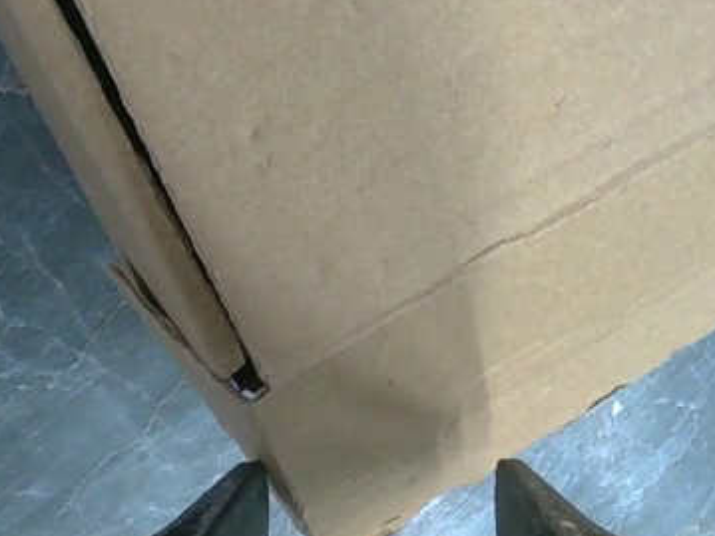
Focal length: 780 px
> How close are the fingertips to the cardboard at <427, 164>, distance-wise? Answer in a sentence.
The distance from the fingertips to the cardboard at <427, 164> is 62 mm.
